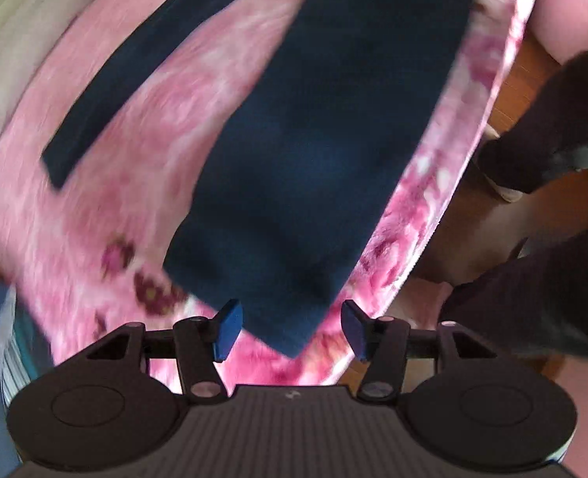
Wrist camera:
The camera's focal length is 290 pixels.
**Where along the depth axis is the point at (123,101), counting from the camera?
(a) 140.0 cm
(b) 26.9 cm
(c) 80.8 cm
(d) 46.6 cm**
(b)

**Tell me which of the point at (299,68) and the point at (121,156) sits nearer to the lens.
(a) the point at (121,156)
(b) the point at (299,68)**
(b)

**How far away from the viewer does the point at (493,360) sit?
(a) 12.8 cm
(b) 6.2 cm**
(b)

